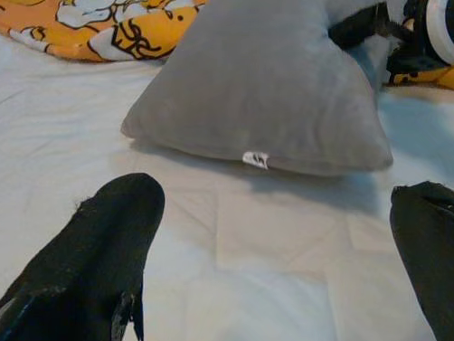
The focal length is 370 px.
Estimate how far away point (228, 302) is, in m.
0.29
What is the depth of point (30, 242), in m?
0.34
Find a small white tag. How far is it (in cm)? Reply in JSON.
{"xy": [257, 160], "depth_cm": 32.7}
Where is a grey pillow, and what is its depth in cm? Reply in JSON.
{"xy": [287, 68], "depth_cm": 31.3}
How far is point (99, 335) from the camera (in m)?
0.07
